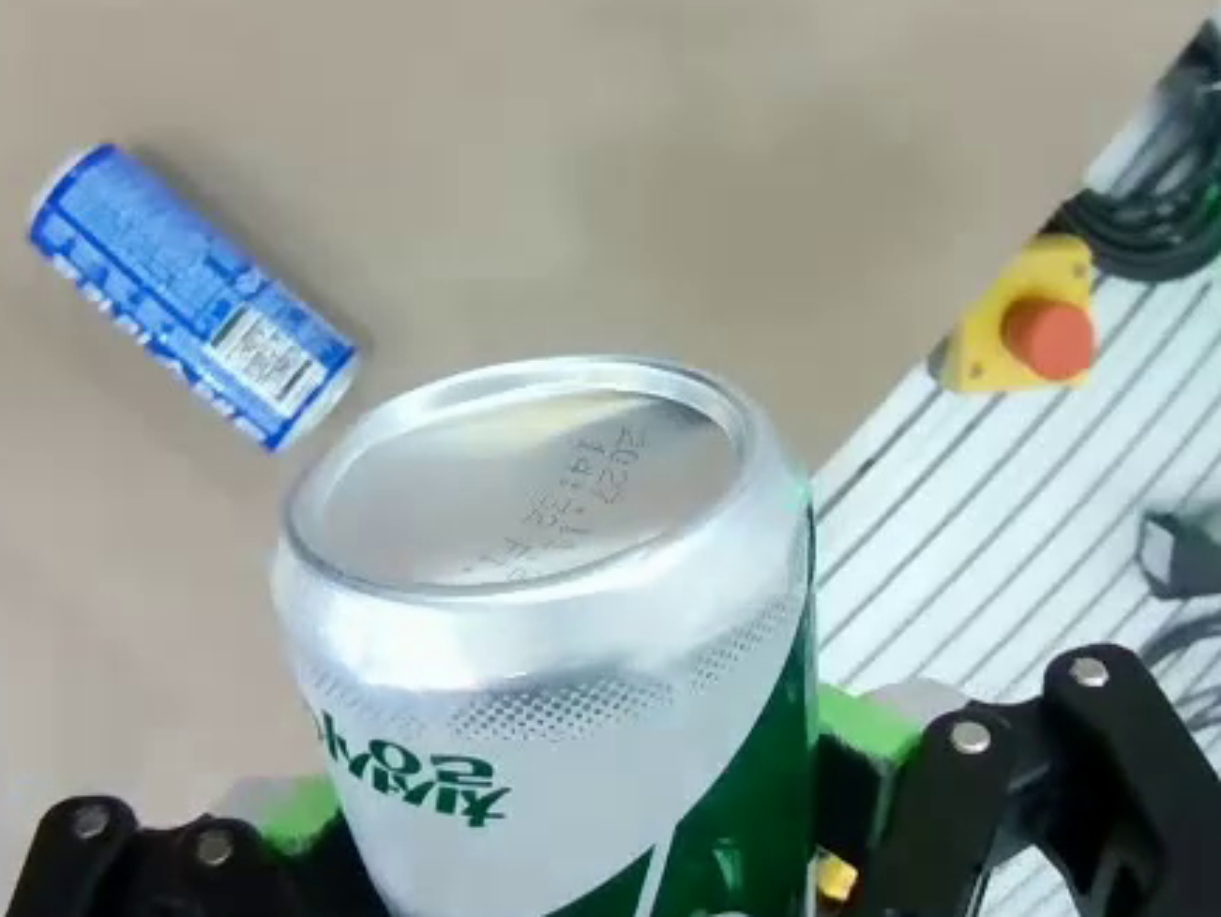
I need the width of the blue can located at 181,288.
=> 52mm
What is the depth value of the blue can located at 181,288?
=> 359mm
Tell me the distance from the camera to the slim green drink can located at 544,561.
=> 86mm
If you stretched a string from the slim green drink can located at 544,561 straight to the blue can located at 181,288, how long would it be?
=> 301mm
